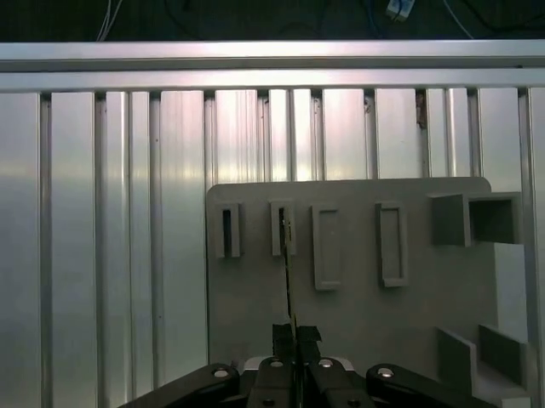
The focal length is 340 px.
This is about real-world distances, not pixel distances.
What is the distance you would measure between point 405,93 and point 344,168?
0.074 m

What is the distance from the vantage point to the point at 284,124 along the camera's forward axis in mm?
250

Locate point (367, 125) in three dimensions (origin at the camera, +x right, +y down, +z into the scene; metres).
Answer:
(0.072, -0.063, 0.253)

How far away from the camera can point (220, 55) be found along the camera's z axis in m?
0.248

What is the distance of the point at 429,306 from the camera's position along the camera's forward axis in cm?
23.9

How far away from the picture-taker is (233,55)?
9.77 inches

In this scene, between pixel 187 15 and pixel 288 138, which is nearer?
pixel 288 138

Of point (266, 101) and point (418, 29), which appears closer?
point (266, 101)

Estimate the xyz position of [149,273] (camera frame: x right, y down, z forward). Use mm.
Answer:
(-88, 46, 243)

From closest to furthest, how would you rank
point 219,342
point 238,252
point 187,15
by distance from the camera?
1. point 238,252
2. point 219,342
3. point 187,15

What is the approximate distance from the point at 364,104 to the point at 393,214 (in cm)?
8.6

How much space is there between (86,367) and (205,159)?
17.2 centimetres

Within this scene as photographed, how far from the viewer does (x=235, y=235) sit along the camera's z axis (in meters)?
0.217

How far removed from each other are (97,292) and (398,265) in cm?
21.4

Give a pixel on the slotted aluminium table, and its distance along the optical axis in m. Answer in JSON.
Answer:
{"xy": [127, 212], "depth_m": 0.245}

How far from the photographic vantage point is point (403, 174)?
250 millimetres

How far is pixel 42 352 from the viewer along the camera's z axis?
238 mm

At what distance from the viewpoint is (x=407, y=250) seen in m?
0.231
